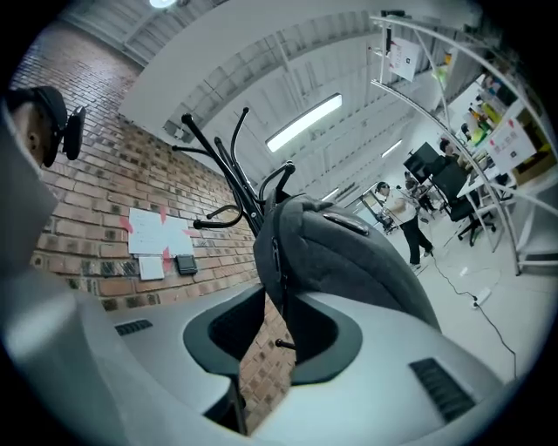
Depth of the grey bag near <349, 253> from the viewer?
about 0.11 m
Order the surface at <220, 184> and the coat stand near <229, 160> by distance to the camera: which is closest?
the coat stand near <229, 160>
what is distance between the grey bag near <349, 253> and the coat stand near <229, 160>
about 0.41 m
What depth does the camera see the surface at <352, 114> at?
about 2.07 m
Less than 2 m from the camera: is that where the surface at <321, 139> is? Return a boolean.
false
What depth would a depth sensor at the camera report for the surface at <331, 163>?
about 3.29 m
